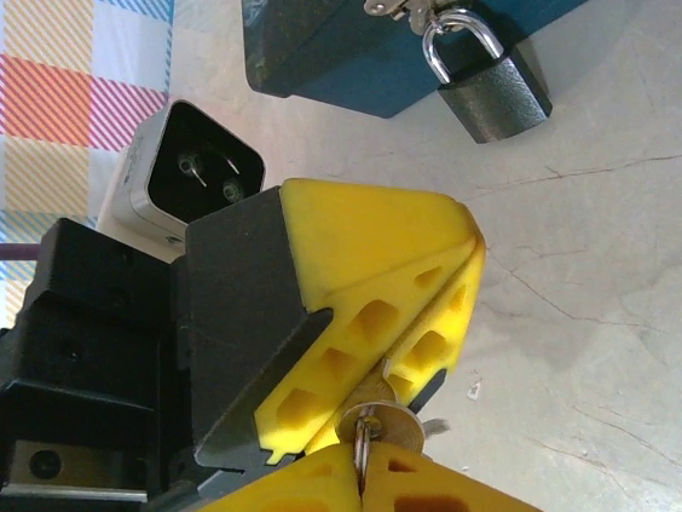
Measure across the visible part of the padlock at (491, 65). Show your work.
Physical size ≈ 3.0 cm
Edges: (444, 99), (517, 48)
Size in the image = √((517 − 444)² + (99 − 48)²) = 89 px
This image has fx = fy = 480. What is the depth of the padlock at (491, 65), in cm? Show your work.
Depth = focal length × physical size / size in the image = 480 × 3.0 / 89 = 16.2 cm
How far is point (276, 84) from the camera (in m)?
0.196
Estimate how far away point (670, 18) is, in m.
0.141
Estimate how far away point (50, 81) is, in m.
0.566
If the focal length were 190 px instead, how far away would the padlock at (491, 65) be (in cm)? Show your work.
Depth = focal length × physical size / size in the image = 190 × 3.0 / 89 = 6.4 cm
